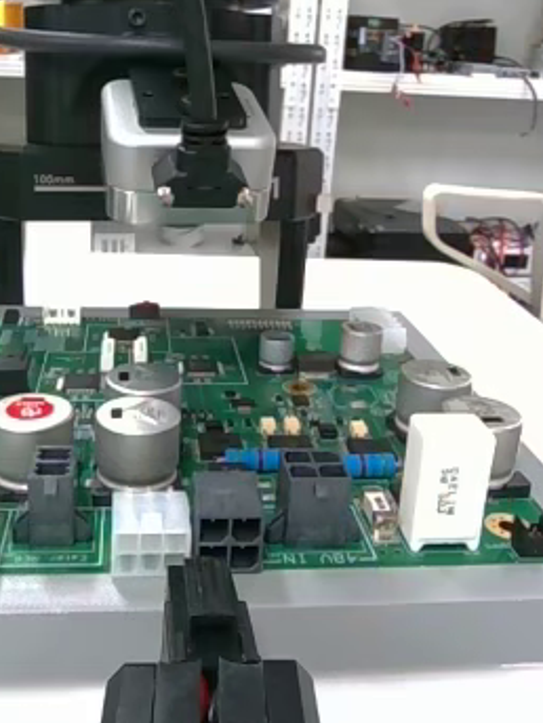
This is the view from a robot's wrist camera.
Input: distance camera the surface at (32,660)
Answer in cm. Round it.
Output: Approx. 14cm
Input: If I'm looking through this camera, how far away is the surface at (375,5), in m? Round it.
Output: Approx. 2.66m
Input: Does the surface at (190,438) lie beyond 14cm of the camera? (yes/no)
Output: Yes
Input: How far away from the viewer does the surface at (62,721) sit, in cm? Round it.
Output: Approx. 15cm
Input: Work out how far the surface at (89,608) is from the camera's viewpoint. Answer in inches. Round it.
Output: Approx. 5in
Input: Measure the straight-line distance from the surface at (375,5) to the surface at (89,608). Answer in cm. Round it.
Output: Approx. 283cm
